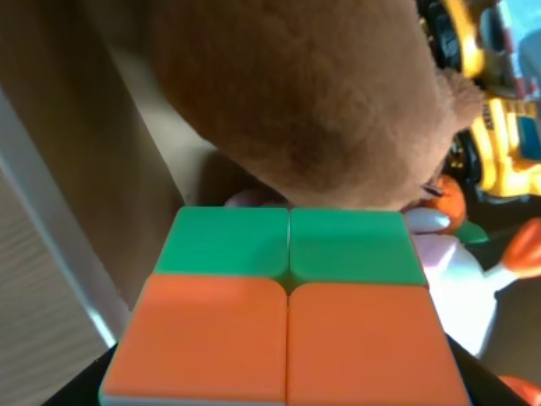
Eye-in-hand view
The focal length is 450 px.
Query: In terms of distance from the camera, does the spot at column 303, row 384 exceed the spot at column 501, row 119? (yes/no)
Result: no
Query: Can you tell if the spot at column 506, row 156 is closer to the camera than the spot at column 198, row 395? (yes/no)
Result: no
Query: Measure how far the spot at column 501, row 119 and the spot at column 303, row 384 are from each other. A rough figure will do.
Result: Around 0.12m.
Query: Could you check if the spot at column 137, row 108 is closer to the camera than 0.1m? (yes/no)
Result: no
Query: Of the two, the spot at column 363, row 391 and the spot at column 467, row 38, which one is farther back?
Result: The farther one is the spot at column 467, row 38.
